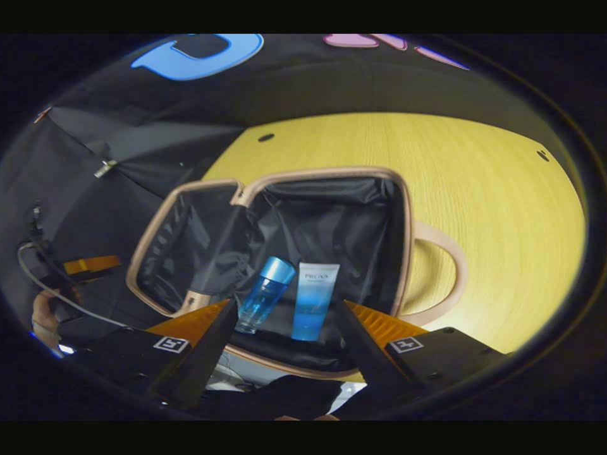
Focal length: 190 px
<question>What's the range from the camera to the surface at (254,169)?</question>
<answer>504 mm</answer>
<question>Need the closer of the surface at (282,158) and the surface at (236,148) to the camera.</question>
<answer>The surface at (282,158)</answer>
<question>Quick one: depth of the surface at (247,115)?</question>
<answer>490 mm</answer>
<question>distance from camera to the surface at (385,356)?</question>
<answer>63 mm</answer>
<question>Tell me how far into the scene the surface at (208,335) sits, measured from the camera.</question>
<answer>79 mm</answer>
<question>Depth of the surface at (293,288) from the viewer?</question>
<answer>241 mm</answer>
